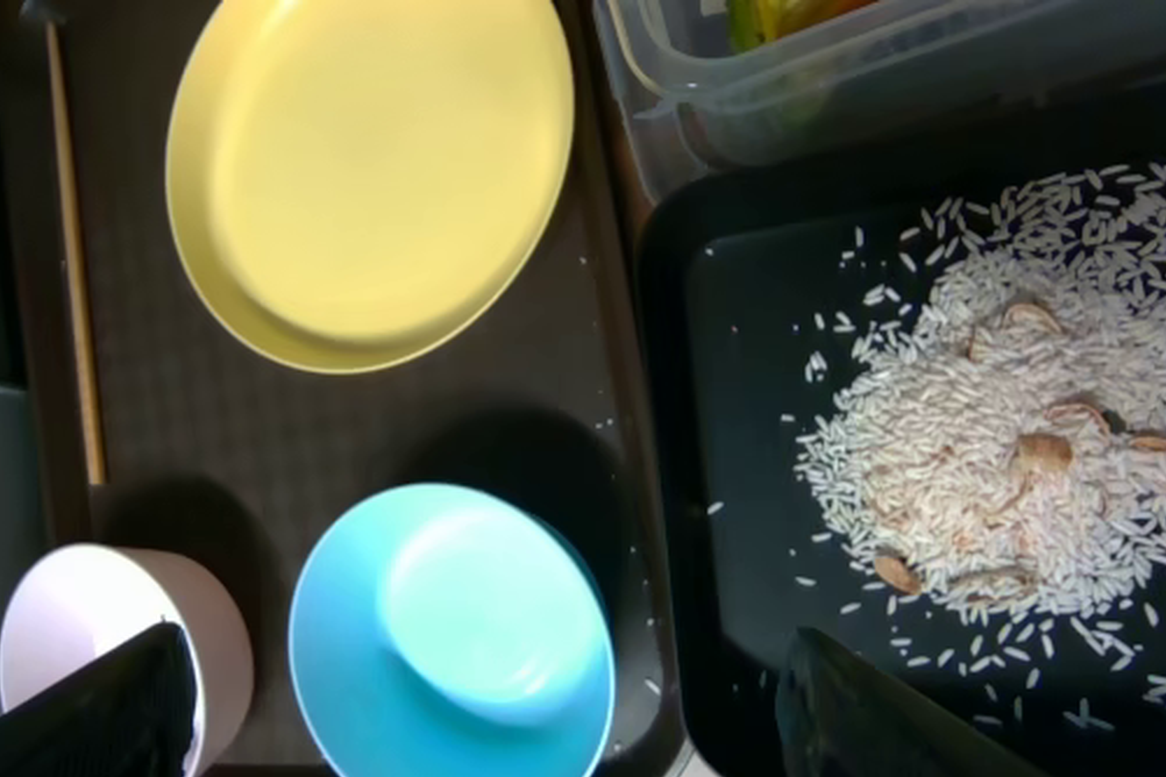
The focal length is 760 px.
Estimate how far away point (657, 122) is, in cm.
26.8
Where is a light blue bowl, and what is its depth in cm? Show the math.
Position in the image: (450, 652)
Endpoints: (292, 659), (610, 659)
Apparent size = 610 - 292 = 318 px
Real size: about 11.5 cm
Distance from the camera = focal length * real size / apparent size = 760 * 11.5 / 318 = 27.5 cm
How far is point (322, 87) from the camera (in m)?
0.322
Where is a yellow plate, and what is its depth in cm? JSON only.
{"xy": [373, 124], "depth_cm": 31.3}
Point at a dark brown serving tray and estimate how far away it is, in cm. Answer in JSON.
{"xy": [254, 445], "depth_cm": 33.9}
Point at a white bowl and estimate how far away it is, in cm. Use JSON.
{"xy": [98, 592], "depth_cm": 34.0}
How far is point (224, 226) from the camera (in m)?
0.338
